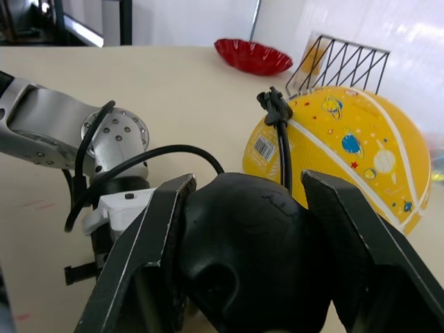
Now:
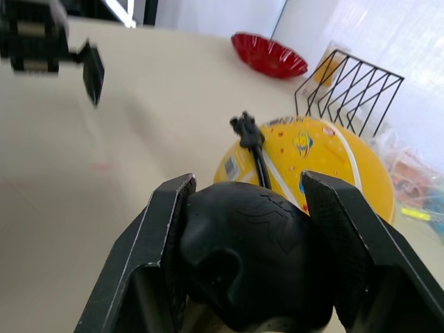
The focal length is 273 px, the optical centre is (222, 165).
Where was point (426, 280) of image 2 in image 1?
on the gripper
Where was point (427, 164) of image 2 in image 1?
[427, 129]
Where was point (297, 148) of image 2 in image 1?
[329, 112]
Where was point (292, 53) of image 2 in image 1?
[274, 50]
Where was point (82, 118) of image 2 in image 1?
hidden
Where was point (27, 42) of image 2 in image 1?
moved
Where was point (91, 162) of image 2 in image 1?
hidden
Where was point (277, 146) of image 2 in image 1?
[307, 115]
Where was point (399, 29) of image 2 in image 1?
[372, 10]
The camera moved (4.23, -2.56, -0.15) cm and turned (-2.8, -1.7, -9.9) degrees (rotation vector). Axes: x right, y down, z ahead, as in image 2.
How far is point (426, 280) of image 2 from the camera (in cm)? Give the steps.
Same point in image 1: it moves with the camera, so can't triangulate
Depth ≈ 5.6 cm
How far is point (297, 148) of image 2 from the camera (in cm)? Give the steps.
Same point in image 1: (329, 112)
Lens distortion: small
With the camera's turn undone = (329, 112) rotated by (2.8, 1.7, 9.9) degrees = (348, 118)
Parallax in x = 348 - 297 = 51 px
Pixels from centre = 348 - 222 = 126 px
Depth = (focal length * move right - pixels from centre * move ahead) / parallax = (273 * 4.23 - 126 * (-0.15)) / 51 = (1154.79 - (-18.9)) / 51 = 1173.69 / 51 = 23.0 cm
